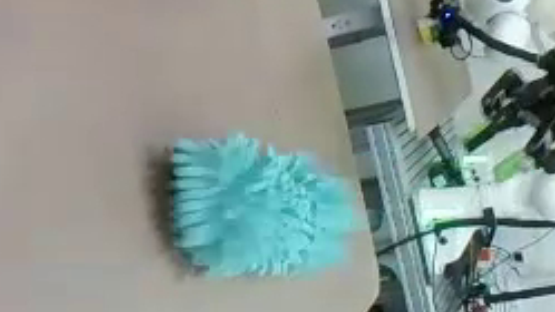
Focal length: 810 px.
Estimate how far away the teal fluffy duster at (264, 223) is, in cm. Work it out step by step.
True size ≈ 9.7 cm
Edges: (264, 145), (264, 273)
Size in the image = 273 - 145 = 128 px
Distance = focal length × true size / size in the image = 810 × 9.7 / 128 = 61.4 cm
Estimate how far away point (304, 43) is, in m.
0.89
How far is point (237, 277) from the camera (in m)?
0.66
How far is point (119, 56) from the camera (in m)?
0.53
